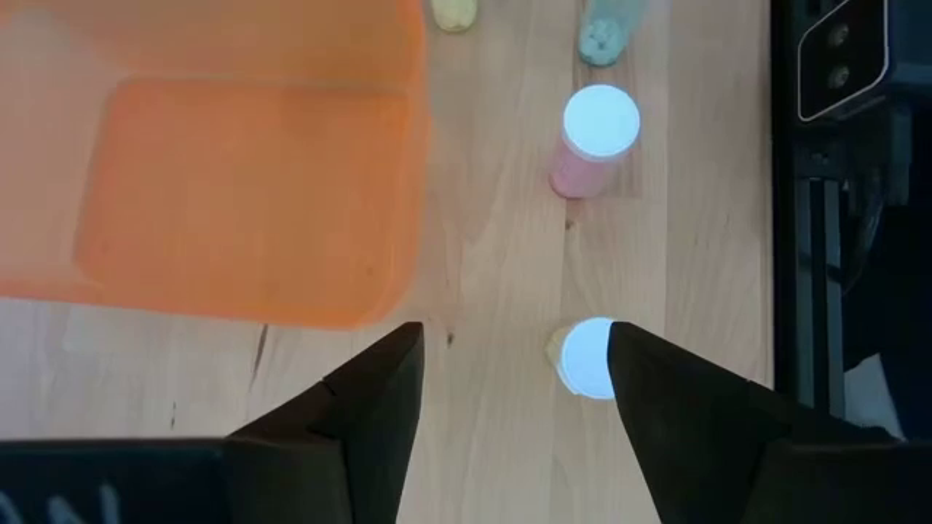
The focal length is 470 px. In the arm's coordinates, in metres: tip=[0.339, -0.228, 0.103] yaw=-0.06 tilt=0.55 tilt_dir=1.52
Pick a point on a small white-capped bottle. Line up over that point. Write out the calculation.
Small white-capped bottle: pixel (586, 357)
Where the gripper would land: (494, 356)
Gap right in the picture: about 0.027 m
Gap up in the picture: about 0.000 m
Picture right, in the arm's axes = (cos(yaw), sin(yaw)) = (cos(-0.06), sin(-0.06)) = (0.998, -0.060)
Picture up, in the arm's axes = (-sin(yaw), cos(yaw)) = (0.060, 0.998)
Move = gap right * picture right + gap up * picture up = 0.027 * (0.998, -0.060) + 0.000 * (0.060, 0.998) = (0.027, -0.002) m
Goal = tip + move = (0.339, -0.228) + (0.027, -0.002) = (0.366, -0.230) m
Length of the move = sqrt(0.027^2 + (-0.002)^2) = 0.027 m
Lined up already (within 0.02 m)? 0.027 >= 0.02, so no
